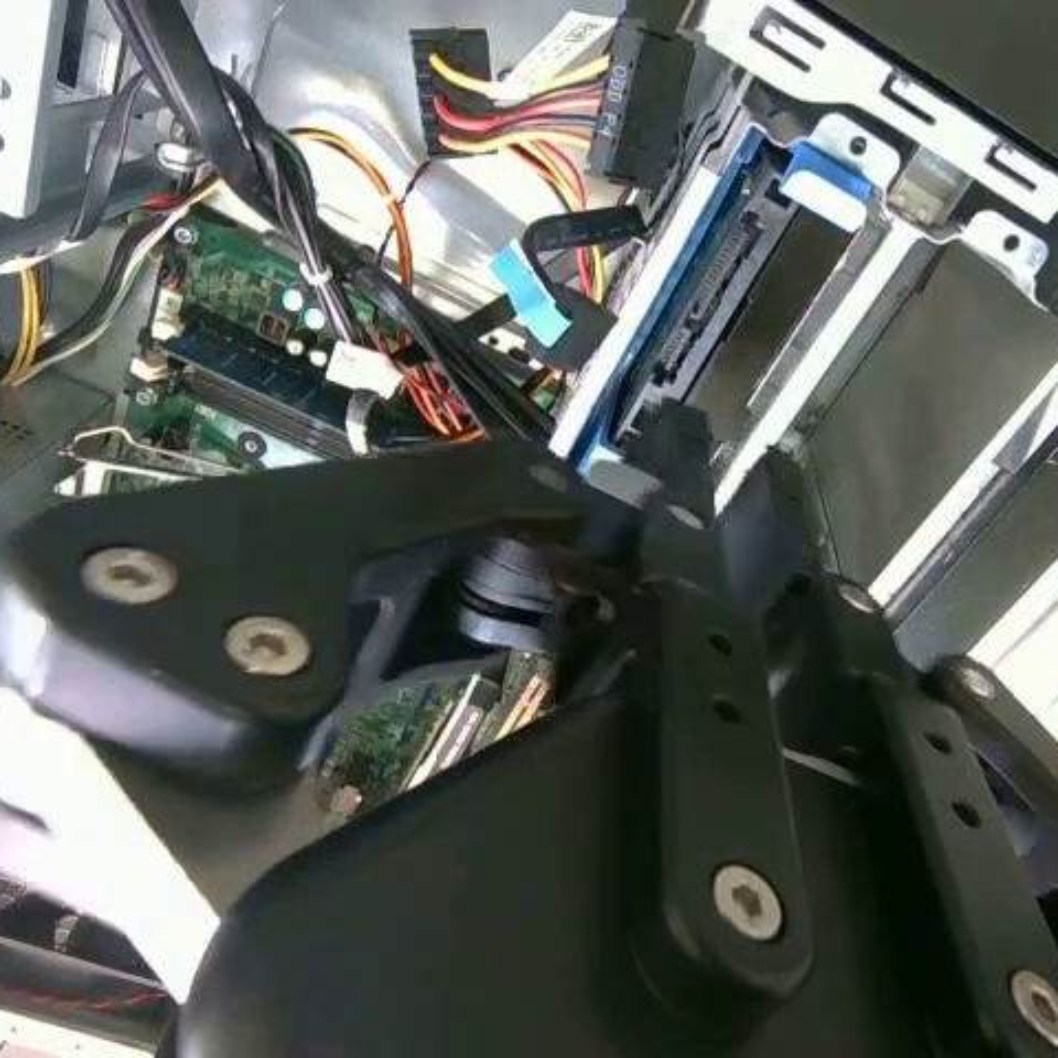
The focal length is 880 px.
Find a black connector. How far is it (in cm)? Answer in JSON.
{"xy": [644, 93], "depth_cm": 13.8}
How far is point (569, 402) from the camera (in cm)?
20.4
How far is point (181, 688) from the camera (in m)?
0.06
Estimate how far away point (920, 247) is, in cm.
31.7
